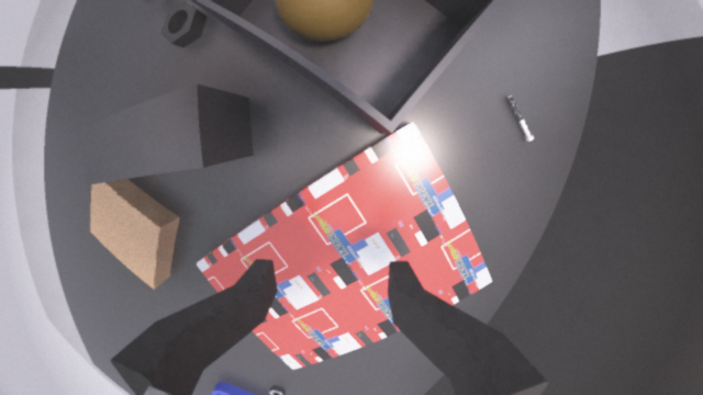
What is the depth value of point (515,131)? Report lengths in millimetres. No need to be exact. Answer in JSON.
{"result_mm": 158}
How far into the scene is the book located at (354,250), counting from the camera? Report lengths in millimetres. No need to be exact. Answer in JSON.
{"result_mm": 168}
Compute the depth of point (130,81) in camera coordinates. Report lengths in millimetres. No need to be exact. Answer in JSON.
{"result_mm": 158}
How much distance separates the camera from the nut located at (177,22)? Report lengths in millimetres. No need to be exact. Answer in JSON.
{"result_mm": 139}
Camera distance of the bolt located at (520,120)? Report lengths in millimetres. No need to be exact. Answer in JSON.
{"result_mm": 150}
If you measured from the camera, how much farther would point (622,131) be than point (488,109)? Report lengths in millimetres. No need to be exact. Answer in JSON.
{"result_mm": 177}
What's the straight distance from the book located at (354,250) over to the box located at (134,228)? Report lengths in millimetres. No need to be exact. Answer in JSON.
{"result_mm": 185}
